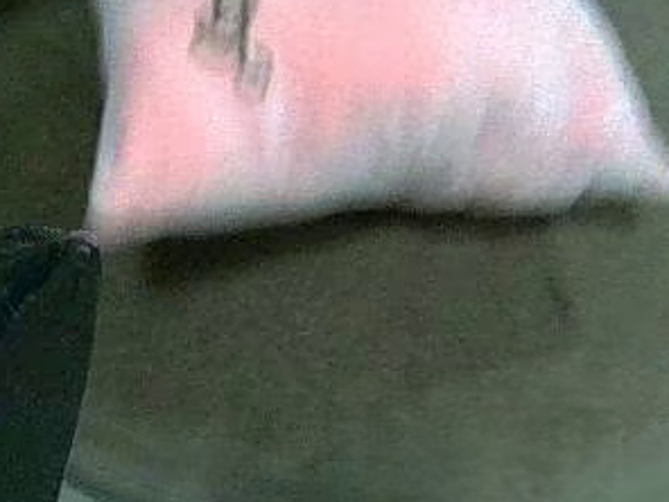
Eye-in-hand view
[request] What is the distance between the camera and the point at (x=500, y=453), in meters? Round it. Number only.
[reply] 0.42
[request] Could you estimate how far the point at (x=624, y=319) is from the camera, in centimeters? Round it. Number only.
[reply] 45
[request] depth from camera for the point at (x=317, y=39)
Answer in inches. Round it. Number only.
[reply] 15
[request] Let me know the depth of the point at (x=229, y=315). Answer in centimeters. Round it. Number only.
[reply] 42
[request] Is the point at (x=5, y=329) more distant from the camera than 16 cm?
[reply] no
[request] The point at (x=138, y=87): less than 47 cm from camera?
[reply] yes
